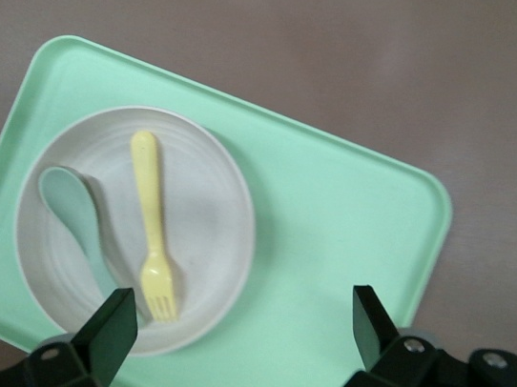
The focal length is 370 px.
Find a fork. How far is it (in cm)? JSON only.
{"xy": [155, 276], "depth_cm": 30.3}
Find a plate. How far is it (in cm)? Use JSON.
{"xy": [208, 213], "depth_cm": 31.0}
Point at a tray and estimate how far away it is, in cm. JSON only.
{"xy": [348, 215], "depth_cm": 30.3}
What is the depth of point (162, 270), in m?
0.303
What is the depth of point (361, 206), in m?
0.303
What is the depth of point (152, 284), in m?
0.302
